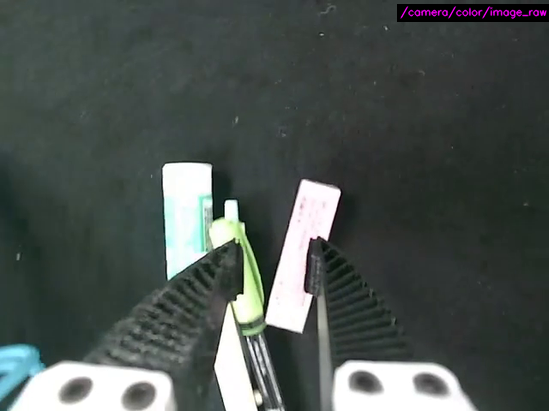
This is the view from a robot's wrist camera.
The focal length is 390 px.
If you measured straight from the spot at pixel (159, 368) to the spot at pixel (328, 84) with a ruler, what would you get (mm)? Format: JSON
{"value_mm": 127}
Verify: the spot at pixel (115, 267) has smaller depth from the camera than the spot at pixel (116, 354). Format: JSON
{"value": false}
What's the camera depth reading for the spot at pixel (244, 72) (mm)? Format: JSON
{"value_mm": 167}
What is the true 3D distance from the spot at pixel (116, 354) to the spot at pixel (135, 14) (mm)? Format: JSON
{"value_mm": 145}
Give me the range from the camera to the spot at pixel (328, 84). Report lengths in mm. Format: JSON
{"value_mm": 164}
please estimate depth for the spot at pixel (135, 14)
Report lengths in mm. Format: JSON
{"value_mm": 169}
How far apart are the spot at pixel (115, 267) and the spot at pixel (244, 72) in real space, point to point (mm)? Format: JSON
{"value_mm": 107}
